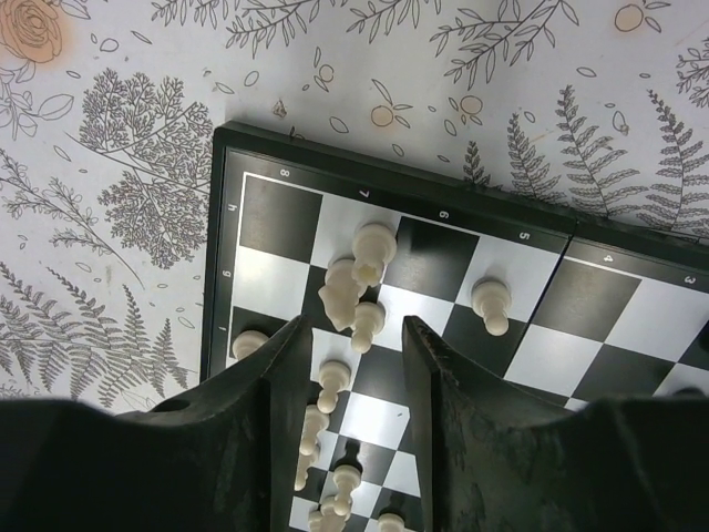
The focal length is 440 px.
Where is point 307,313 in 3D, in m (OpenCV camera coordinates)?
(-0.023, 0.019, 0.196)

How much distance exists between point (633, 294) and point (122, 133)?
223mm

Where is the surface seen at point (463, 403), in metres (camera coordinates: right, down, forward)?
(0.018, 0.023, 0.075)

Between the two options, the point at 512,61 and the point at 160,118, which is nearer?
the point at 512,61

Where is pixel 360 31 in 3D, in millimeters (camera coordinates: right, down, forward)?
(1, -87, 156)

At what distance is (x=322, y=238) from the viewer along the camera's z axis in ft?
0.58

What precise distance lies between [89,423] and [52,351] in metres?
0.28

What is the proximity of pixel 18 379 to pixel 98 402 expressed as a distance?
54 mm

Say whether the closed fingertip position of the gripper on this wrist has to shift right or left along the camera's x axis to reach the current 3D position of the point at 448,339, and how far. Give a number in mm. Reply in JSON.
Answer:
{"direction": "right", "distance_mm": 41}

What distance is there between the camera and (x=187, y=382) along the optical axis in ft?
0.83

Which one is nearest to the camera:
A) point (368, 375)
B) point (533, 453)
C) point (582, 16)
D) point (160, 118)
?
point (533, 453)

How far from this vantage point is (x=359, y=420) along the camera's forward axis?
222mm

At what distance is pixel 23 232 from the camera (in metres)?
0.22

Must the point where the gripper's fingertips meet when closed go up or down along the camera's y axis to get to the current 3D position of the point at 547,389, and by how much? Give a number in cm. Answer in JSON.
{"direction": "down", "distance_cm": 3.5}

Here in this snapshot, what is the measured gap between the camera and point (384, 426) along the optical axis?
221mm

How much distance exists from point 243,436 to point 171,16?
0.544ft

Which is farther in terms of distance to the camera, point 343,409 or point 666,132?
point 343,409

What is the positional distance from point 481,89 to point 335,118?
0.06 meters

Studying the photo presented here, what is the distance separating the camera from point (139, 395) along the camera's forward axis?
10.38 inches

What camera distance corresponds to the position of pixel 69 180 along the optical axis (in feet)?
0.67

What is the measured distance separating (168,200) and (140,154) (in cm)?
2.3

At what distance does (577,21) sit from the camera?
0.14 metres

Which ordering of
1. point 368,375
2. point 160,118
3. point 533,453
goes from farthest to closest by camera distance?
1. point 368,375
2. point 160,118
3. point 533,453

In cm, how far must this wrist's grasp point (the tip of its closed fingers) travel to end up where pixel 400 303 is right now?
4.3

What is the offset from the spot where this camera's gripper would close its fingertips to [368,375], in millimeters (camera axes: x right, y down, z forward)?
(6, 30, 58)

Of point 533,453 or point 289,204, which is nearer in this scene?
point 533,453

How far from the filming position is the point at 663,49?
5.72 inches
